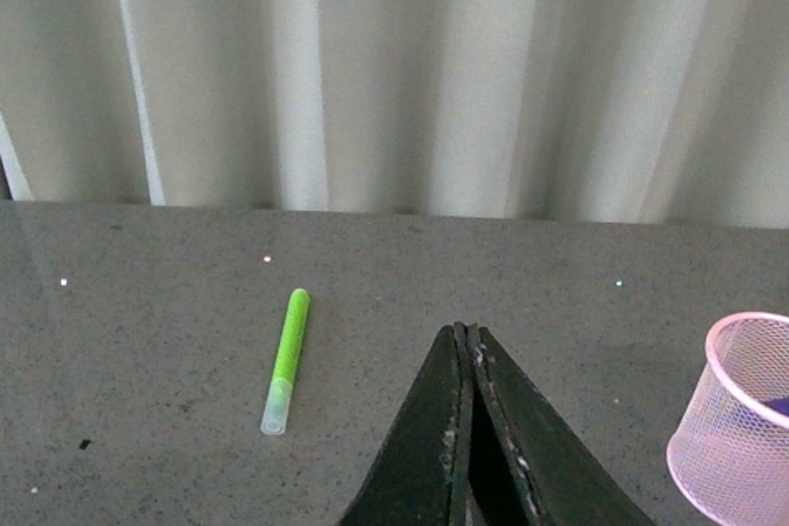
With the gripper as reference, the cup at <768, 427> sits to the right.
Only counting the approach direction, the cup at <768, 427> is forward of the fingertip plane by 0.15 meters.
To line the gripper up with the cup at <768, 427> in its own frame, it must move 0.19 meters down.
